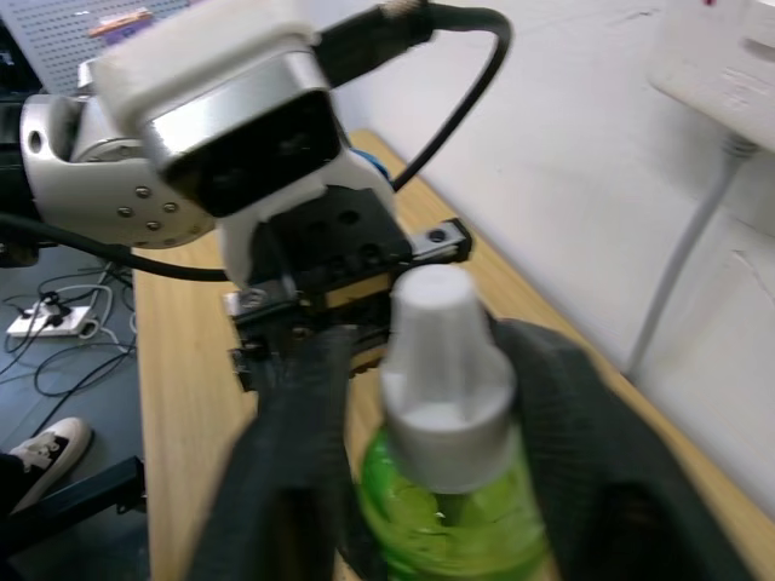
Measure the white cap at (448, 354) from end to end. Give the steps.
Physical size ≈ 4.4 cm
Edges: (448, 266), (448, 493)
Size in the image = 493 - 266 = 227 px
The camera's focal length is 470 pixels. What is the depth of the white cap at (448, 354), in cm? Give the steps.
Distance from the camera = focal length * physical size / size in the image = 470 * 4.4 / 227 = 9.1 cm
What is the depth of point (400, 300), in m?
0.09
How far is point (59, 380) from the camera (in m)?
1.04
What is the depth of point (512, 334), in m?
0.09
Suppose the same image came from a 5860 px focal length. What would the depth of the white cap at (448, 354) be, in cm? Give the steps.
Distance from the camera = focal length * physical size / size in the image = 5860 * 4.4 / 227 = 113.6 cm
